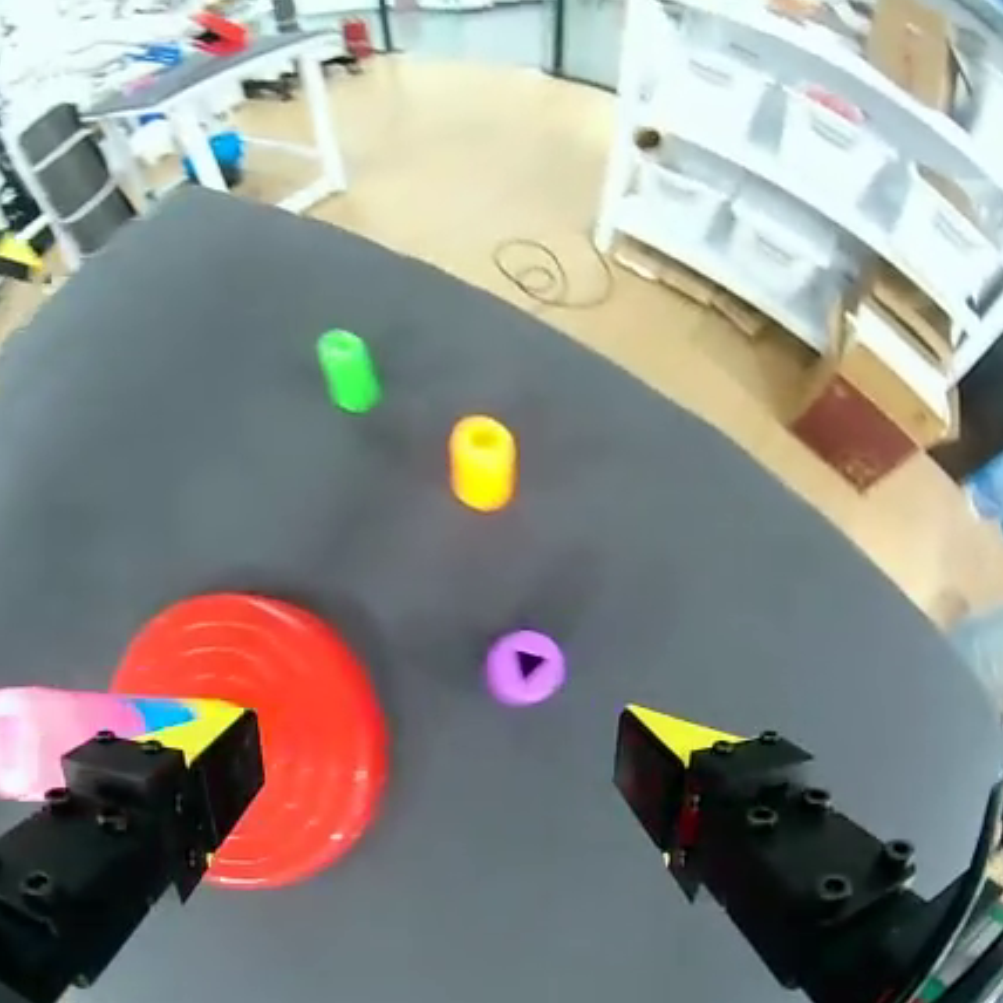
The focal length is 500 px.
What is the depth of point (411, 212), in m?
1.507
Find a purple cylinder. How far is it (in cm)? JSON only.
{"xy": [523, 666], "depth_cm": 21.5}
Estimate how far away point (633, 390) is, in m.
0.311
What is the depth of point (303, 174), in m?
1.687
